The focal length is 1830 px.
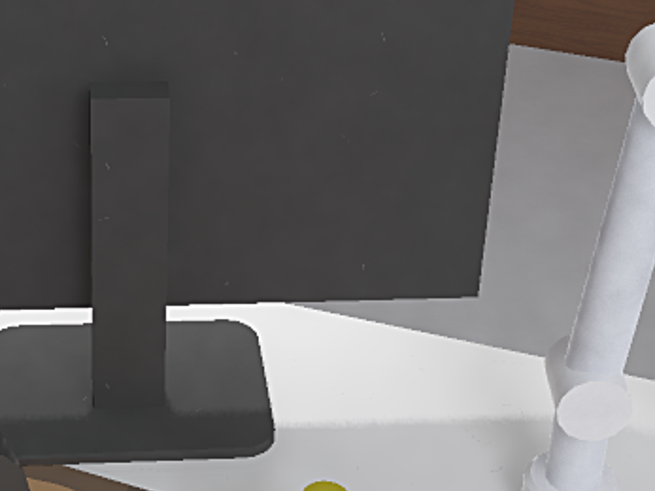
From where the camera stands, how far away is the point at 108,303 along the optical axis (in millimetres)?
1349

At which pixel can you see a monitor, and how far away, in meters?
[180, 135], 1.310 meters

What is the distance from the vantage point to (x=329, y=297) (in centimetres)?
140.7

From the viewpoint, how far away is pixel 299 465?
4.517 feet

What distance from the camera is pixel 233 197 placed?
4.414 ft

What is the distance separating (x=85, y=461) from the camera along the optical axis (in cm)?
135.8

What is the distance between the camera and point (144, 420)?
4.571 feet
